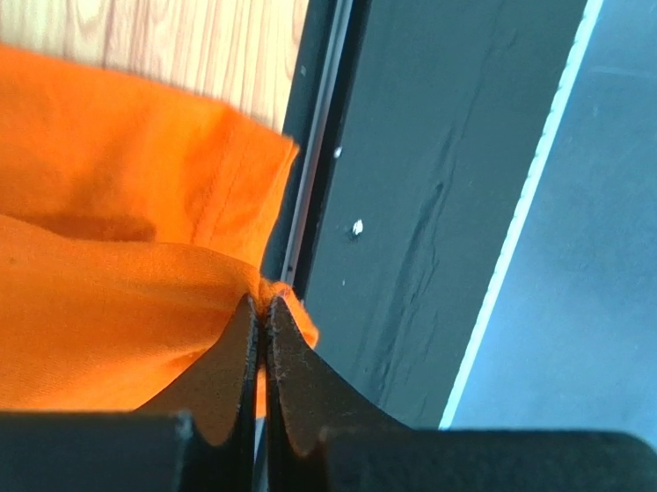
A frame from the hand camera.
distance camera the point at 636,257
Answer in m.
0.396 m.

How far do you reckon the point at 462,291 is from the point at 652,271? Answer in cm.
18.7 cm.

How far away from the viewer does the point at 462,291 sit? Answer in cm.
30.9 cm.

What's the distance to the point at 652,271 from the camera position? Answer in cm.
41.7 cm.

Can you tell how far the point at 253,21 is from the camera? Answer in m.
0.191 m.

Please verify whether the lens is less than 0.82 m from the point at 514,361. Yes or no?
Yes.

